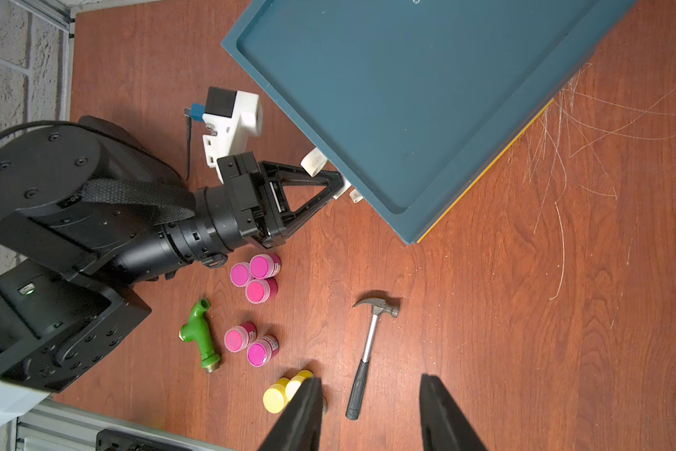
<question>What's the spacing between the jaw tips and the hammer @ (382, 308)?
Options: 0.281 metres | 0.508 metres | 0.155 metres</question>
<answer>0.281 metres</answer>
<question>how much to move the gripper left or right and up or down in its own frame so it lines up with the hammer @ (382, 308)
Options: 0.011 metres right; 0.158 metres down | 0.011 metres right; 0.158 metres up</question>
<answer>0.011 metres right; 0.158 metres down</answer>
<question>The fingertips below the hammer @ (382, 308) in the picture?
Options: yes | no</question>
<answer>yes</answer>
